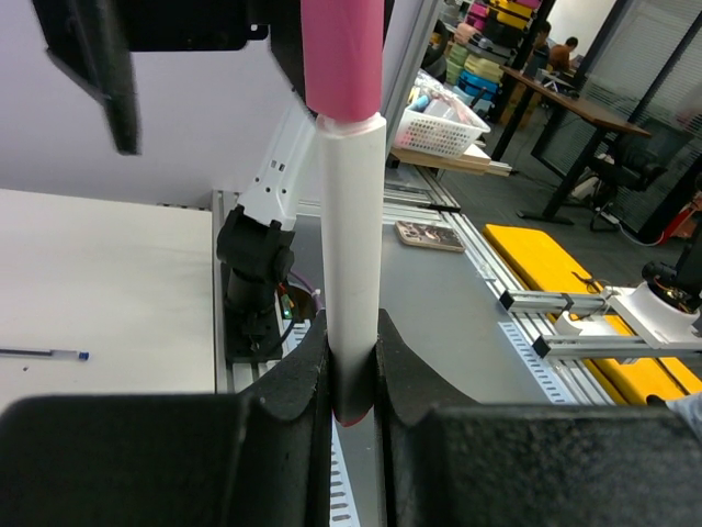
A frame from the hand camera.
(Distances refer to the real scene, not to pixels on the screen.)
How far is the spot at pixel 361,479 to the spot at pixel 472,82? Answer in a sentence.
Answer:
The spot at pixel 472,82 lies at a distance from the spot at pixel 361,479 of about 4749 millimetres.
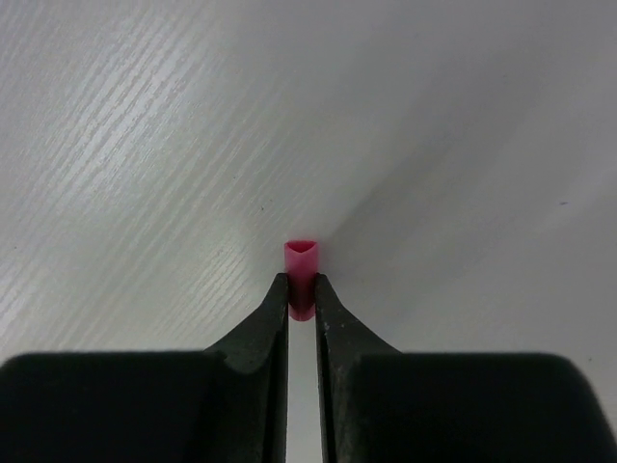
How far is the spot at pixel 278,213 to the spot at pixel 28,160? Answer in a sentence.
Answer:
The spot at pixel 28,160 lies at a distance from the spot at pixel 278,213 of about 92 millimetres.
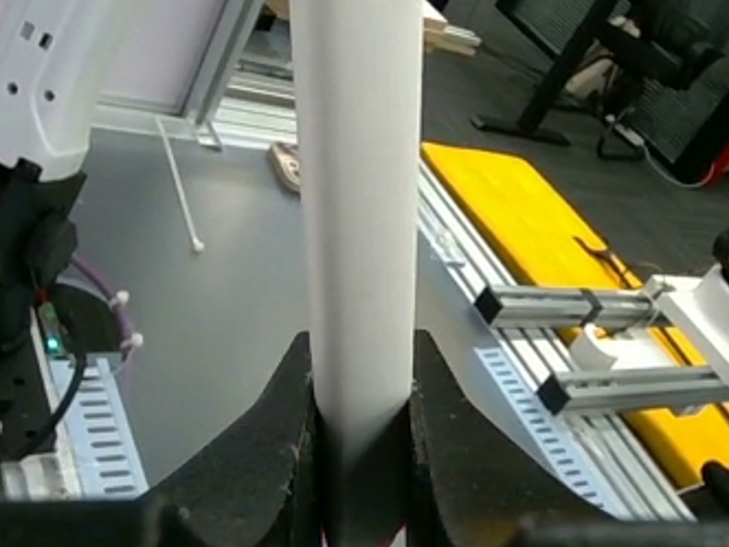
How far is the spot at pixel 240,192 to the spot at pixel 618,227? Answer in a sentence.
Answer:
The spot at pixel 618,227 lies at a distance from the spot at pixel 240,192 of about 2988 millimetres.
